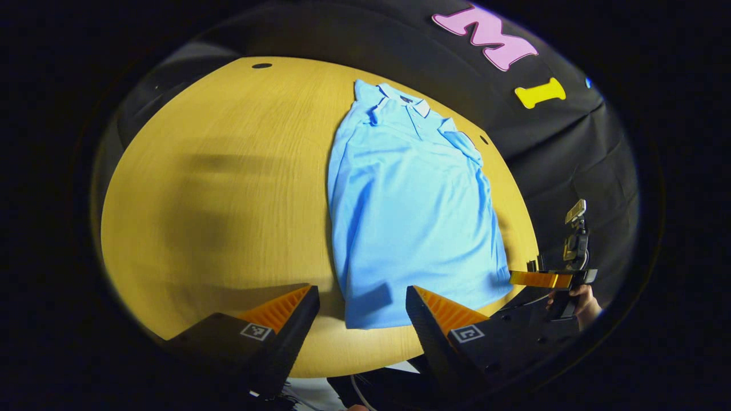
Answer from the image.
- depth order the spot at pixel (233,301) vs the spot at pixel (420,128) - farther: spot at pixel (420,128)
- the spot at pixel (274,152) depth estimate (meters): 0.184
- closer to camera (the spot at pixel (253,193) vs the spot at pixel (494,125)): spot at pixel (253,193)
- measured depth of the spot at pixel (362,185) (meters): 0.207
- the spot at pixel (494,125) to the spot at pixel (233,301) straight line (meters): 1.071
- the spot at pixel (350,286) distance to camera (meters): 0.151
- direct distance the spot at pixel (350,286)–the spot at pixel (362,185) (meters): 0.123
